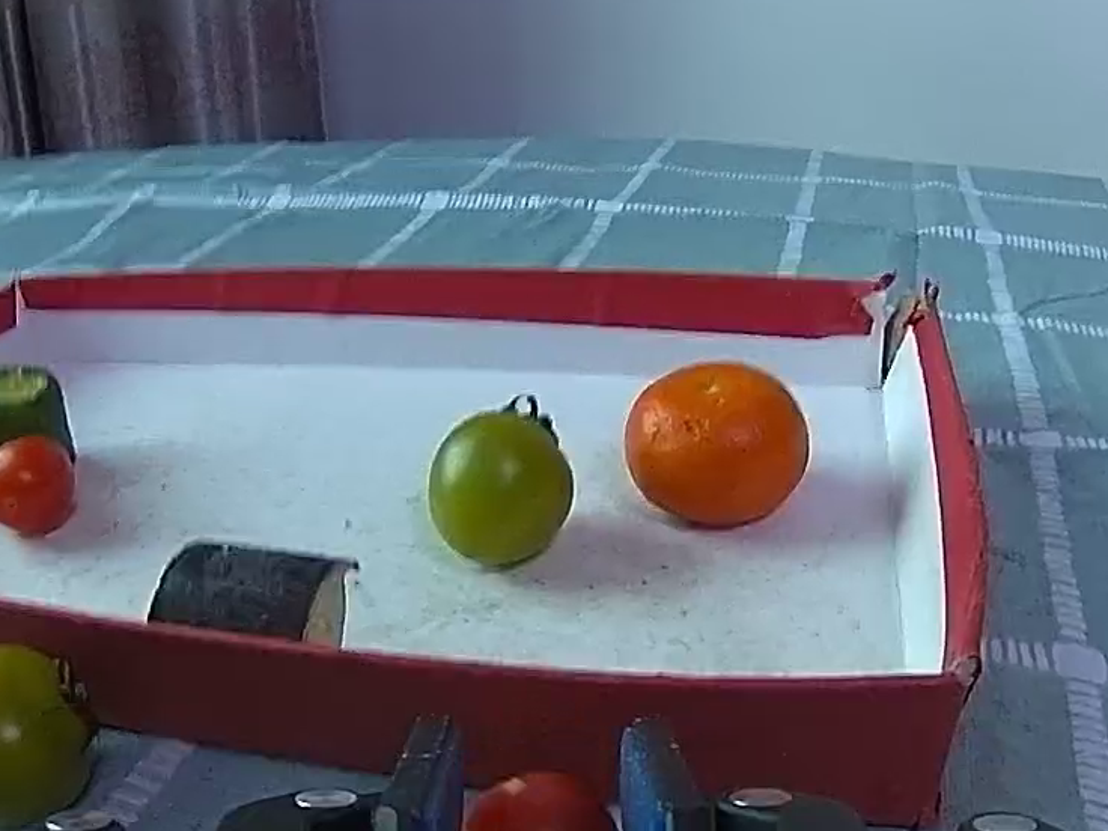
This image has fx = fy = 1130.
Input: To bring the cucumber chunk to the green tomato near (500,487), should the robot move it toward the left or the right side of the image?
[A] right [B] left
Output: A
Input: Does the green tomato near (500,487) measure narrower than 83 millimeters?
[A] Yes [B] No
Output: A
